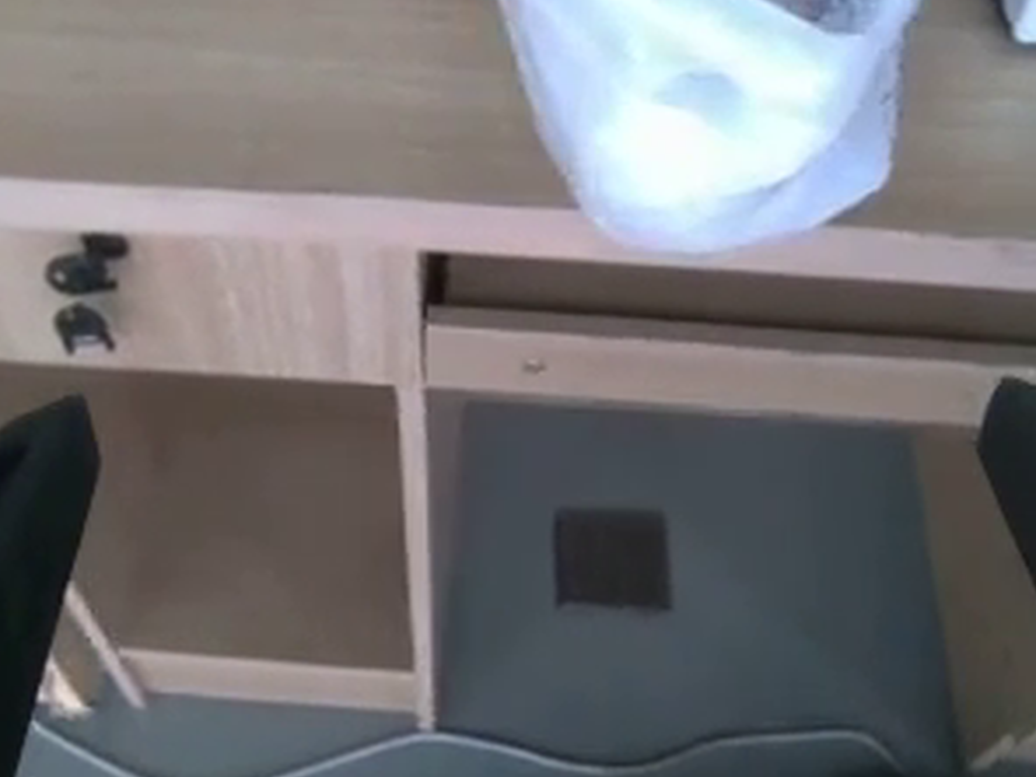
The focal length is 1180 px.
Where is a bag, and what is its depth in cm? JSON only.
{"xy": [708, 1], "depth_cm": 38.0}
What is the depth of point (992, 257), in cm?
48.0
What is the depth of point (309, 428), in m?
1.154
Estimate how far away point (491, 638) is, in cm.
116.2
